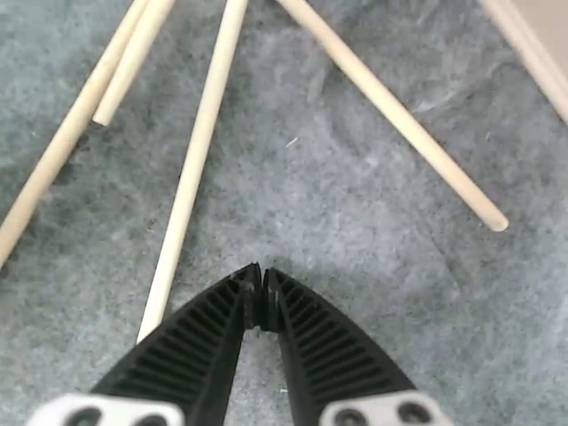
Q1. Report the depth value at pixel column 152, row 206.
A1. Approx. 12.5 cm.

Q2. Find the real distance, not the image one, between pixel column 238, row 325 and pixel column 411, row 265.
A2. Approx. 6.1 cm.

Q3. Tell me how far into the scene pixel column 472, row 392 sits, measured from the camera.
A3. Approx. 13.9 cm.

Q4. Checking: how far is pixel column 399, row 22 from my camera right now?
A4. Approx. 12.4 cm.

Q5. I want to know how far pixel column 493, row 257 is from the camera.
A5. Approx. 13.5 cm.

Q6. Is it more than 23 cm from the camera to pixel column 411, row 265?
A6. No.

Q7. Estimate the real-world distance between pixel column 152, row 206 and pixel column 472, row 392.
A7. Approx. 12.5 cm.

